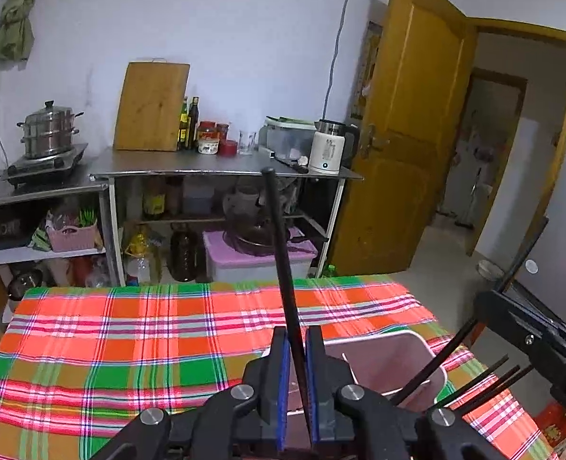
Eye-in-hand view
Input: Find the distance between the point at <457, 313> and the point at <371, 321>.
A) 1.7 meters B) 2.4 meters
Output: A
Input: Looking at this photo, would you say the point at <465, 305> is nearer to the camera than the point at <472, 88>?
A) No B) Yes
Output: B
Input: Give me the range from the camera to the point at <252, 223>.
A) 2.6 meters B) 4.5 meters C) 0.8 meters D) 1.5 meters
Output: D
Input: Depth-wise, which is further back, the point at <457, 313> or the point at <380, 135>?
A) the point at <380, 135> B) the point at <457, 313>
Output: B
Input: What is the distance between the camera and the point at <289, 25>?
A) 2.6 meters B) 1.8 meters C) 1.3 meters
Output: C
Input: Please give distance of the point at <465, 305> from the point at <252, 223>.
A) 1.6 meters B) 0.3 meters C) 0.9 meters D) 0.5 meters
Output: A
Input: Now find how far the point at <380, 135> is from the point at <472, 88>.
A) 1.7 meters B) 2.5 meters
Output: B
